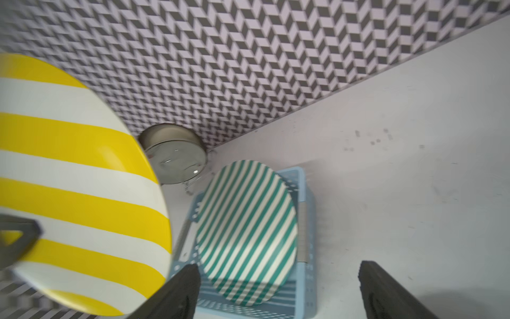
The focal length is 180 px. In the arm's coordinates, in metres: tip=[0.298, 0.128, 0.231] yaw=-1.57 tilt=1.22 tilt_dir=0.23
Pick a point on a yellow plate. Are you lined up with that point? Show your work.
Yellow plate: at (77, 179)
Spot straight below the gripper: (346, 301)
Gap right in the picture ≈ -0.159 m
Gap up in the picture ≈ 0.069 m
Picture right, in the arm's axes = (cos(yaw), sin(yaw)) = (cos(-1.57), sin(-1.57)) = (0.001, -1.000)
Picture up, in the arm's axes = (-sin(yaw), cos(yaw)) = (1.000, 0.001)
Move = gap right * picture right + gap up * picture up = -0.159 * (0.001, -1.000) + 0.069 * (1.000, 0.001) = (0.069, 0.159) m
Goal = tip + move = (0.298, 0.128) + (0.069, 0.159) = (0.367, 0.287) m
Distance to move = sqrt(0.069^2 + 0.159^2) = 0.173 m
Lined up (within 0.02 m)? 0.173 >= 0.02, so no
